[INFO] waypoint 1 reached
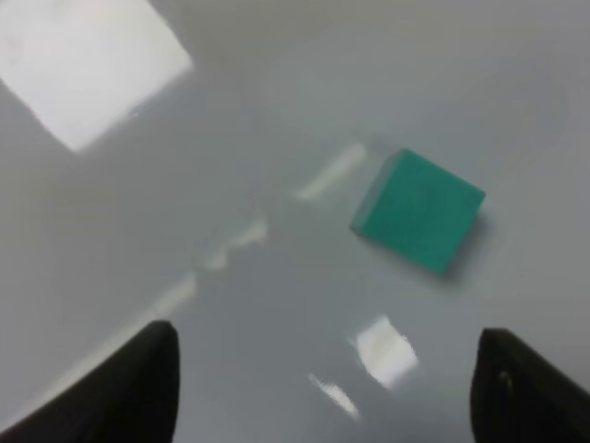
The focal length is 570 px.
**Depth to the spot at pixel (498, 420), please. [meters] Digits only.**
0.108

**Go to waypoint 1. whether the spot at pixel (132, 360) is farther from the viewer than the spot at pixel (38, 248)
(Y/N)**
N.

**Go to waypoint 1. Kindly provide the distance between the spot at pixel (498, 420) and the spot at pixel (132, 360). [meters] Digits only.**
0.069

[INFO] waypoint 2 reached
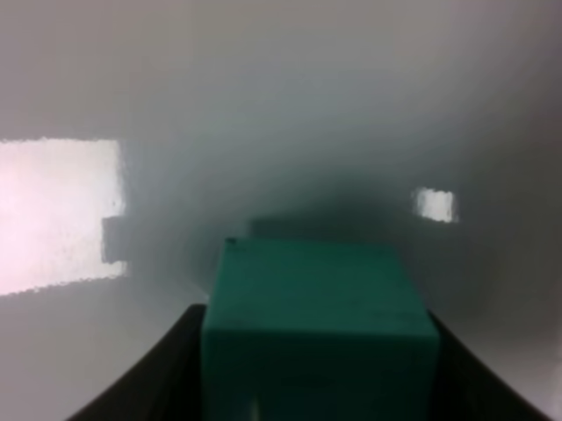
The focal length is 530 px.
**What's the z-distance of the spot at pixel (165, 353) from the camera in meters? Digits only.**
0.098

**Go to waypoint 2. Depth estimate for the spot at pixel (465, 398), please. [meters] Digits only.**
0.085

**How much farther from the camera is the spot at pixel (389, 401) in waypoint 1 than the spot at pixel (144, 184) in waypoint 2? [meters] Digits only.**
0.123

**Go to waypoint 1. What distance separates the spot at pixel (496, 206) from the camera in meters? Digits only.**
0.268

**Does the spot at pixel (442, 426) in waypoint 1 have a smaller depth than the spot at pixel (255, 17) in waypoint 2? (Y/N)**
N.

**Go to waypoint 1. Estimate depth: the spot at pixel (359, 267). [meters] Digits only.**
0.265

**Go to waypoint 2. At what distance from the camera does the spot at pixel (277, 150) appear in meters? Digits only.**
0.137

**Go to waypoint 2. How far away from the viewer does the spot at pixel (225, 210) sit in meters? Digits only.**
0.141

